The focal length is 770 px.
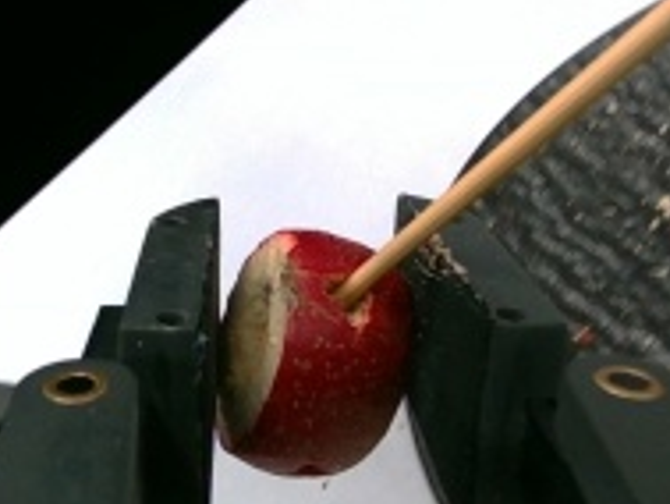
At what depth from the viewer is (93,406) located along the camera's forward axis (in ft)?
0.207

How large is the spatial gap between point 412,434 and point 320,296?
134 millimetres

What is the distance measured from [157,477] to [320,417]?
21mm

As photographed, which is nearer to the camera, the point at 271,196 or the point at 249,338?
the point at 249,338

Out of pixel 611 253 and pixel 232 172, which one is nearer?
pixel 611 253

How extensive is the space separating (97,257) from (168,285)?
0.320 metres

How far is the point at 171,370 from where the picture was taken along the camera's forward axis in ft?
0.235

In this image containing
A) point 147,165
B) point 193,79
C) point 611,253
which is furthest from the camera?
point 193,79

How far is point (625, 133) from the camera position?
221 millimetres

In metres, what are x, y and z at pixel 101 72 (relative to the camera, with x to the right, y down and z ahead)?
(-0.279, -0.213, 0.886)

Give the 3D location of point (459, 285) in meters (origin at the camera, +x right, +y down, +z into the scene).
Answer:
(0.013, 0.003, 0.082)

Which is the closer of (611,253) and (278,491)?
(611,253)

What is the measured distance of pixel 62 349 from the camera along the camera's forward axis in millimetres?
344

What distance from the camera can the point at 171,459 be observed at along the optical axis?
0.073m

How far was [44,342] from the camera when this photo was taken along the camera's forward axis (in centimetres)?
35.7

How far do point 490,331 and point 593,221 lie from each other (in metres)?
0.147

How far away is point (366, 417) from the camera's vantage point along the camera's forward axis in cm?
9.0

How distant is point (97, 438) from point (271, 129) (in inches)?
12.55

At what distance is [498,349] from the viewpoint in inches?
2.94

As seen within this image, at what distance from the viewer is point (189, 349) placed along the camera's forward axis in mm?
72

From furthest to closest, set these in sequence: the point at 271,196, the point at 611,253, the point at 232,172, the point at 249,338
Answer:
the point at 232,172, the point at 271,196, the point at 611,253, the point at 249,338

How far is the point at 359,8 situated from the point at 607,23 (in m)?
0.152

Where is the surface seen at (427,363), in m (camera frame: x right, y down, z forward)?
(0.010, 0.012, 0.089)
